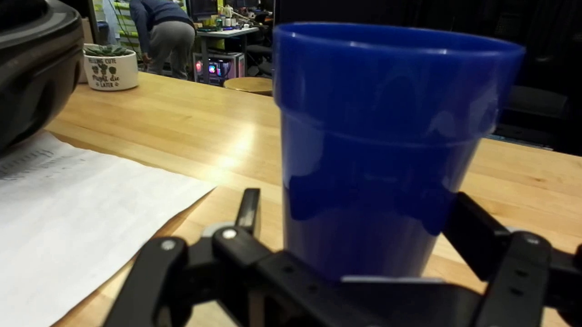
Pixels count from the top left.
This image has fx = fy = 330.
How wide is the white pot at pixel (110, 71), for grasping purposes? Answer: 55 mm
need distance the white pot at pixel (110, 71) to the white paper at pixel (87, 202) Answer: 386 mm
